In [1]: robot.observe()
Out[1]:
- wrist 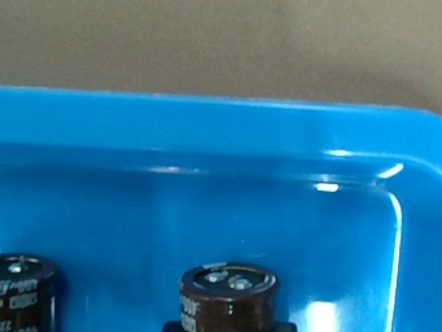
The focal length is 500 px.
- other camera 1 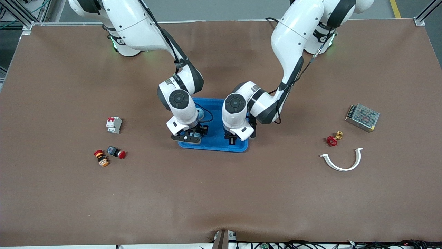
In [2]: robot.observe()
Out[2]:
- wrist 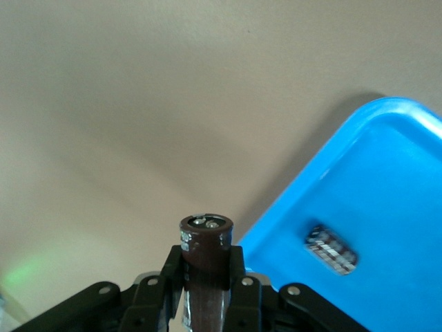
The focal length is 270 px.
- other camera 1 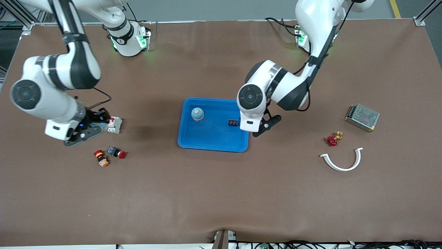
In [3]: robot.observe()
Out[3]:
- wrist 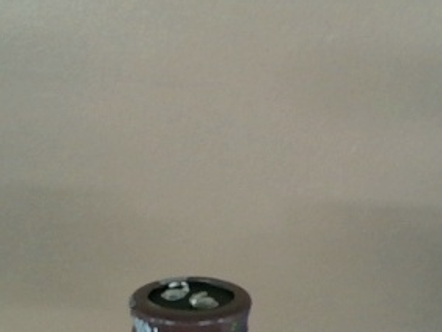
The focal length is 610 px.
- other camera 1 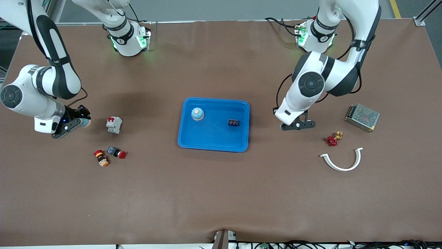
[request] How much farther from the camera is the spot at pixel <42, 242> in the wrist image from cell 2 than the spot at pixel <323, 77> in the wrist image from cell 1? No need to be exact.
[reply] 265 millimeters
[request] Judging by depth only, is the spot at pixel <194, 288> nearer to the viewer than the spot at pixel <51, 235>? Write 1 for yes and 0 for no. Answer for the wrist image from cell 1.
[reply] 1
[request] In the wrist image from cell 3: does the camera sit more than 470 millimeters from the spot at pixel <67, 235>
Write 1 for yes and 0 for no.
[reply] 0
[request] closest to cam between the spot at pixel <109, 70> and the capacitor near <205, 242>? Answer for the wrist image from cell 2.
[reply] the capacitor near <205, 242>
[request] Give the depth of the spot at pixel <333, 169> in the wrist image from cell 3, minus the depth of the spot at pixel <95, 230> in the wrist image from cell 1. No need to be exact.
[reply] 121 millimeters
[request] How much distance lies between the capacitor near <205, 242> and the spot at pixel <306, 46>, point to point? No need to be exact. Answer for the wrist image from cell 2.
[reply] 201 millimeters
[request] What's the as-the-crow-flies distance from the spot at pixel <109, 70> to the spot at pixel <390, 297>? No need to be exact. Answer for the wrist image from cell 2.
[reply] 399 millimeters
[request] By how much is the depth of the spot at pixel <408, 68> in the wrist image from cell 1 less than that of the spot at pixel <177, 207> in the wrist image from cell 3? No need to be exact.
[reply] 146 millimeters
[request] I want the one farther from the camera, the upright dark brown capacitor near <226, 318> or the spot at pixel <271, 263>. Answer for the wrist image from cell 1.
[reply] the spot at pixel <271, 263>
